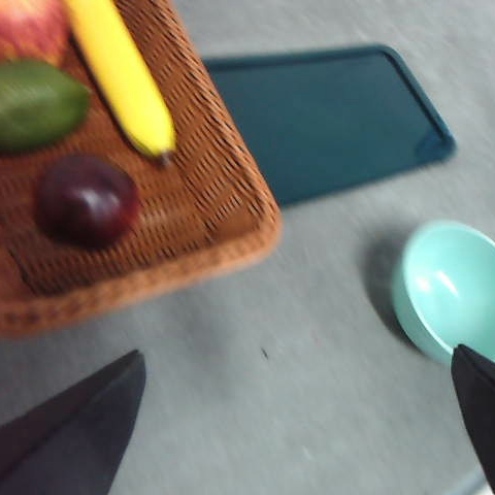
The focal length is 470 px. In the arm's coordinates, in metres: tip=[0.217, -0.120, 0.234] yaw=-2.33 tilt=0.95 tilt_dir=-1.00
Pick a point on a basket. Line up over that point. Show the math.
Basket: at (222, 186)
Spot straight below the gripper: (195, 466)
Offset right in the image ≈ -0.009 m (as if seen from straight overhead; perspective puts the point's pixel right of the landing spot)
Offset up in the image ≈ 0.183 m
Image right, in the arm's axes = (cos(yaw), sin(yaw)) = (cos(-2.33), sin(-2.33)) = (-0.688, -0.725)
Image up, in the arm's axes = (-sin(yaw), cos(yaw)) = (0.725, -0.688)
Move = offset right × image right + offset up × image up = -0.009 × (-0.688, -0.725) + 0.183 × (0.725, -0.688) = (0.139, -0.119) m
New position = tip + move = (0.217, -0.120) + (0.139, -0.119) = (0.356, -0.239) m
Distance to move = √(0.139² + (-0.119)²) = 0.183 m
Lined up to begin with (within 0.02 m)? 0.183 ≥ 0.02, so no
